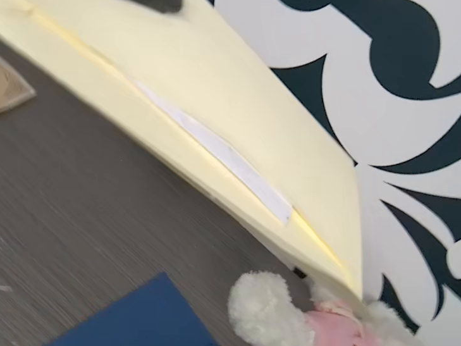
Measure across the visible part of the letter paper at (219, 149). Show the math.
Actual span ≈ 7.5 cm
Opposite edges: (166, 100), (290, 215)
Span in the image = √((290 − 166)² + (215 − 100)²) = 169 px
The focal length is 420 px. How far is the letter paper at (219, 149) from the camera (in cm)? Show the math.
Distance from the camera = focal length × actual span / span in the image = 420 × 7.5 / 169 = 18.6 cm
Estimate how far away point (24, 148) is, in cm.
54.8
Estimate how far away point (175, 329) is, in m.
0.503
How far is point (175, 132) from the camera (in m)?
0.164
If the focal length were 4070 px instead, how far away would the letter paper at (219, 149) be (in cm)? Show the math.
Distance from the camera = focal length × actual span / span in the image = 4070 × 7.5 / 169 = 180.6 cm
